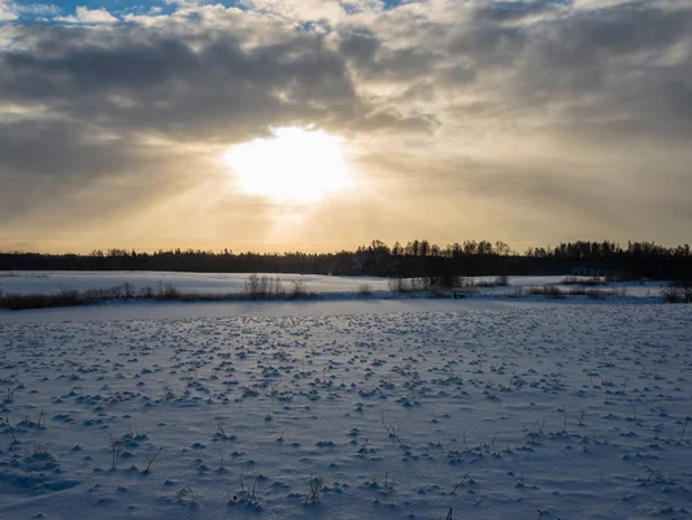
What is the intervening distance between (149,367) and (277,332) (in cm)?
771

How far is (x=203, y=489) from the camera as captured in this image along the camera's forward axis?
5943 mm

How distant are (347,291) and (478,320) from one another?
26399 millimetres

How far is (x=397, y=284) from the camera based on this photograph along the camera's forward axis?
54.1m

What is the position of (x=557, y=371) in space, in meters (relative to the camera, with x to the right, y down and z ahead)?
(5.18, 2.73, 12.58)

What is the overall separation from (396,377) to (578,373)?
4417mm

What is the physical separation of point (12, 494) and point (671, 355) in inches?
607

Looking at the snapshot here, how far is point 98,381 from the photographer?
11210 millimetres

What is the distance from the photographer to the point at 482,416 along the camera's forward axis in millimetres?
8855

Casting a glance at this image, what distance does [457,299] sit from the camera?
4601cm

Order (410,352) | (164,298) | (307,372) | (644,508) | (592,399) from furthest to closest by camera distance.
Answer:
(164,298)
(410,352)
(307,372)
(592,399)
(644,508)

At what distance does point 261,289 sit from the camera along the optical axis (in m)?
46.9

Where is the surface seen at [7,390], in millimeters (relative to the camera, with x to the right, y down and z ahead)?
(-6933, 2675, 10196)

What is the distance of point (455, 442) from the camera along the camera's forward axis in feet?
24.8

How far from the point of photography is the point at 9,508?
5.35 metres

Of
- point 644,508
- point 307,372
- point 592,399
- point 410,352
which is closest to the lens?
point 644,508

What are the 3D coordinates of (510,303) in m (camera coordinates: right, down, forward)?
(13.52, 3.60, 42.07)

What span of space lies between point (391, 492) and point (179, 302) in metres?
37.7

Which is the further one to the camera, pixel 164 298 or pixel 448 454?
pixel 164 298

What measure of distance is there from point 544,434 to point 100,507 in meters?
6.22

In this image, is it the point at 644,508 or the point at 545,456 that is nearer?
the point at 644,508

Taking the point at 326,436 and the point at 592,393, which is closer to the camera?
the point at 326,436

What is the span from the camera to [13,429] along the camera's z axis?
7.80 meters
